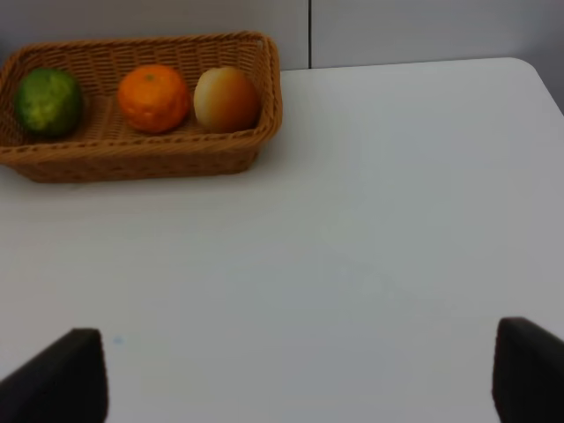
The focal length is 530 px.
how much do we shift the wrist sideways to center the fingers on the light basket at (131, 159)
(Unit: mm)
143 millimetres left
Project the fingertip-to-light basket at (131, 159) vector onto the approach axis: how long is it? (Unit: mm)
386 millimetres
how far left-right is the fruit at (226, 100) relative to the hand
(Unit: mm)
56 millimetres left
Tell me the distance from the camera to the fruit at (226, 100). (Unit: mm)
524 millimetres
